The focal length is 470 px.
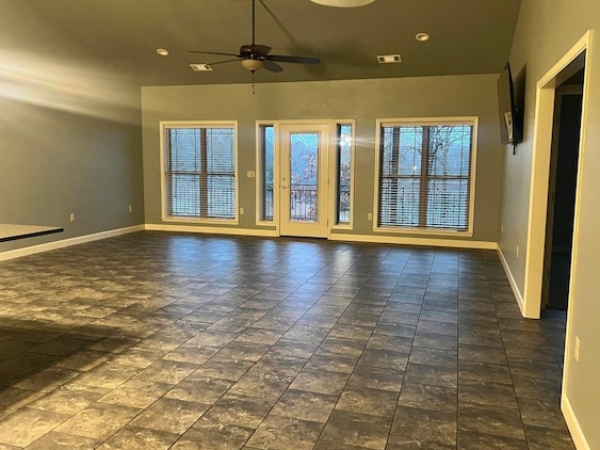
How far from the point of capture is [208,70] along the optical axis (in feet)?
24.9

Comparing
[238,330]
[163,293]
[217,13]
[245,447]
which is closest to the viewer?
[245,447]

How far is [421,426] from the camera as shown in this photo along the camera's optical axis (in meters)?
2.30

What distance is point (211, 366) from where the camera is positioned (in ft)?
9.67

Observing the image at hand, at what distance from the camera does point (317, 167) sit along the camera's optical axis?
26.0 ft

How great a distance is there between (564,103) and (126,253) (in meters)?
5.62

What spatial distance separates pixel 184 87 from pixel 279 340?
6.31 meters

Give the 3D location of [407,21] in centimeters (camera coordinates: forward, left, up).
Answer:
(557, -129, 244)

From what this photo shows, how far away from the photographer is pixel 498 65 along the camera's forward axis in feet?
21.7

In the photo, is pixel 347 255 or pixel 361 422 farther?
pixel 347 255

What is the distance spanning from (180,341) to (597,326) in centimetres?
254

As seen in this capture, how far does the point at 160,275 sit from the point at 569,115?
14.9 ft

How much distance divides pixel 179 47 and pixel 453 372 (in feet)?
18.9

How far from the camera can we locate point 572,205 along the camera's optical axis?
4817 mm

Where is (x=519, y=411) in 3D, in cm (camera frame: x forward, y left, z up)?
(244, -113, -96)

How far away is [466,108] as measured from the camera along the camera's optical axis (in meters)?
7.12

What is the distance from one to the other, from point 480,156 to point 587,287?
5.44 m

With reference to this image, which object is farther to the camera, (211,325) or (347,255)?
(347,255)

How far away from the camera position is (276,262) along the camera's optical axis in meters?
6.04

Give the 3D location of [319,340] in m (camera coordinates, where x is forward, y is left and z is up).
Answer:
(3.39, -0.14, -0.83)

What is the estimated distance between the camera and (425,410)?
8.04 feet

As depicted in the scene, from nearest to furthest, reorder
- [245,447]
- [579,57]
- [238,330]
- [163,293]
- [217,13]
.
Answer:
[245,447] → [579,57] → [238,330] → [163,293] → [217,13]

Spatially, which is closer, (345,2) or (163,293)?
(345,2)
